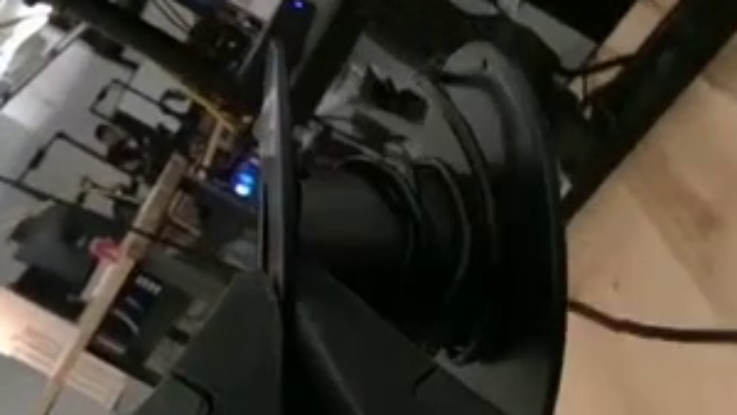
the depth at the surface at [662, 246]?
0.626m
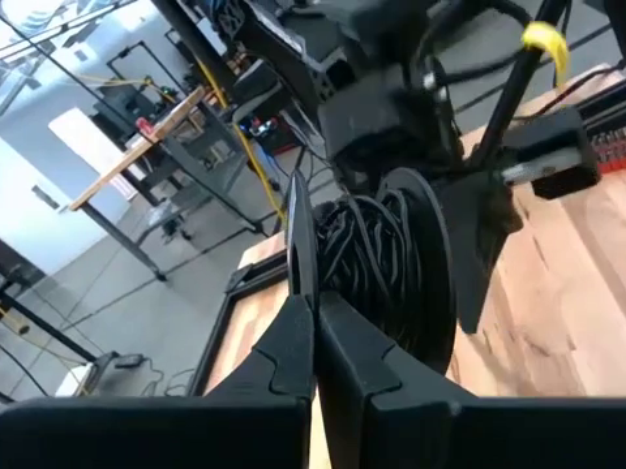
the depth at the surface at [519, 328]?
0.460m
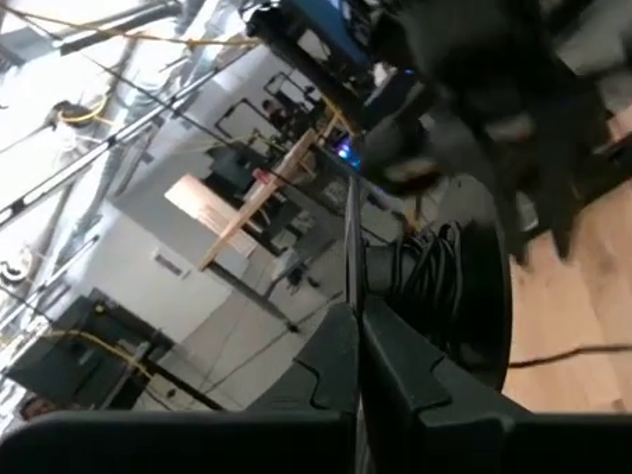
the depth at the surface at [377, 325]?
0.088m
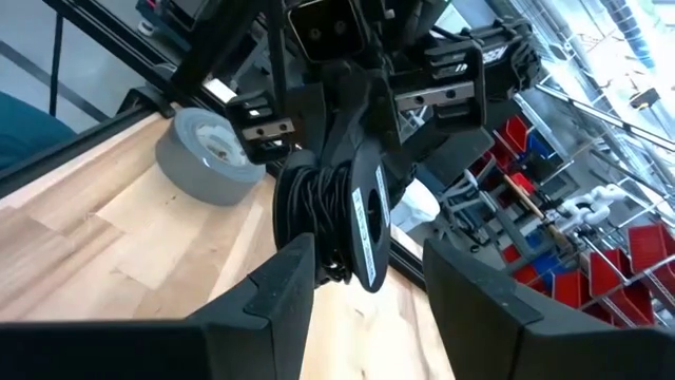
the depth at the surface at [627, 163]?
4.345m
